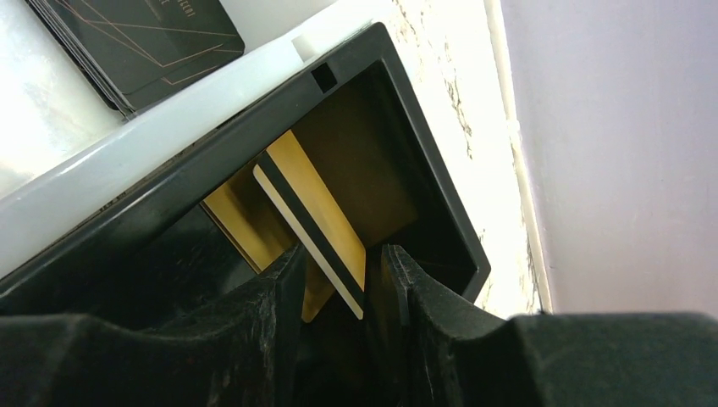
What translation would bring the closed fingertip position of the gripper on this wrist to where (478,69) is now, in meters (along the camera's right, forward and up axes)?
(0.108, 0.165, 0.136)

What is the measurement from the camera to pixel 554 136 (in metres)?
0.37

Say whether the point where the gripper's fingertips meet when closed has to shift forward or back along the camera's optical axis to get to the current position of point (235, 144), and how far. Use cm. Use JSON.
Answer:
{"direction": "back", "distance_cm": 6.1}

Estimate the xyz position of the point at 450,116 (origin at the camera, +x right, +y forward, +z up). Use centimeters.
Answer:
(6.9, 28.6, 7.0)

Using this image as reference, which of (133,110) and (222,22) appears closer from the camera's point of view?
(133,110)

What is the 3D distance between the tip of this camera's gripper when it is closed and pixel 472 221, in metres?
0.19

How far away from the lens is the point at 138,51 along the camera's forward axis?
12.8cm

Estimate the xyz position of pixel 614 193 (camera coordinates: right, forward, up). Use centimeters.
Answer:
(24.5, 35.3, 1.2)

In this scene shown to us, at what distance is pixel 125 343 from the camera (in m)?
0.04

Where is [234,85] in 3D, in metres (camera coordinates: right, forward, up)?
(-0.031, 0.090, 0.030)

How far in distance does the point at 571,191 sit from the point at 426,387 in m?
0.38

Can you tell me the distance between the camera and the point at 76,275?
67 mm

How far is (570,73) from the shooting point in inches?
13.27

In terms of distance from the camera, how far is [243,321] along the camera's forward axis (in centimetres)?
7.3

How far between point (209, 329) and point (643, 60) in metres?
0.38

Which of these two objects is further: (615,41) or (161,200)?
(615,41)

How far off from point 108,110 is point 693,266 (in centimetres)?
45.3

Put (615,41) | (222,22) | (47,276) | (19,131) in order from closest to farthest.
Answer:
1. (47,276)
2. (19,131)
3. (222,22)
4. (615,41)

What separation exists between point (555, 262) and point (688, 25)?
0.25m

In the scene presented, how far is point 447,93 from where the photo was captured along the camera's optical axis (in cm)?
28.3

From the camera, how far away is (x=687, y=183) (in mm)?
311

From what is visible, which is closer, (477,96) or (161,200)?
(161,200)

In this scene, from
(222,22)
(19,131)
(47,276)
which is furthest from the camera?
(222,22)

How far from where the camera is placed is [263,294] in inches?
3.61

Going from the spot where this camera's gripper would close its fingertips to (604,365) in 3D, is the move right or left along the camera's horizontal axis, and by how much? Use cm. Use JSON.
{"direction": "right", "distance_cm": 2.8}

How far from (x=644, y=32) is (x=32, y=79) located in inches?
15.29

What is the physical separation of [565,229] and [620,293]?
8.7 centimetres
